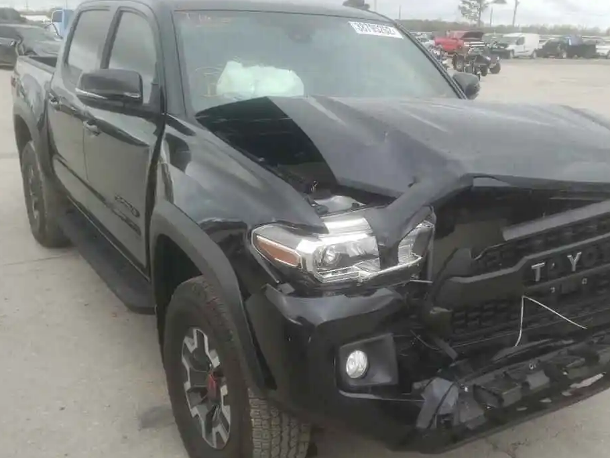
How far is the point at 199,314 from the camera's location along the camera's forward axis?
8.15ft

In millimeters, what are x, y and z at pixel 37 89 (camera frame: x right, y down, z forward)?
(-1901, -990, 5122)

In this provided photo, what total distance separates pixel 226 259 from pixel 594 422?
6.39ft

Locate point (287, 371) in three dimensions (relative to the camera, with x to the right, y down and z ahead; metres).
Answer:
(-0.05, 0.43, 2.10)

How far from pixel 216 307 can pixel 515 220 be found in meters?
1.04

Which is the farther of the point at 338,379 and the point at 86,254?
the point at 86,254

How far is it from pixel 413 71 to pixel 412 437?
2.22m

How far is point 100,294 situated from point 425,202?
3.04 meters

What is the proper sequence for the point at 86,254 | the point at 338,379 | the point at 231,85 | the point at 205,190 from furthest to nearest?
the point at 86,254 > the point at 231,85 > the point at 205,190 > the point at 338,379

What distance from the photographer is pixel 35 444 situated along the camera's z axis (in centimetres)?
301

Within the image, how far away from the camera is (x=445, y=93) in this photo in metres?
3.72

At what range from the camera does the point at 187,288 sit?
258 centimetres

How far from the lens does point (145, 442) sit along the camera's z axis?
9.89 feet

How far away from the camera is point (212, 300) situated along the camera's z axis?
7.92 feet

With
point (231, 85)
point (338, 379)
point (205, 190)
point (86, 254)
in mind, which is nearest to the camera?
point (338, 379)

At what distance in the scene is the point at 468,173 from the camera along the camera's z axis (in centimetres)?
217

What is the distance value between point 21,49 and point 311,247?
7326 millimetres

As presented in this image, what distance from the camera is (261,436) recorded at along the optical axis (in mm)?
2357

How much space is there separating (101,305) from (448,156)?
2890mm

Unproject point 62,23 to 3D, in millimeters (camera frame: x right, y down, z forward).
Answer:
(-8411, -7152, 25058)

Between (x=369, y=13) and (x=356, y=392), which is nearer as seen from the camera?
(x=356, y=392)

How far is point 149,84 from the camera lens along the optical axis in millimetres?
3199

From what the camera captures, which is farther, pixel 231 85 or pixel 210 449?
pixel 231 85
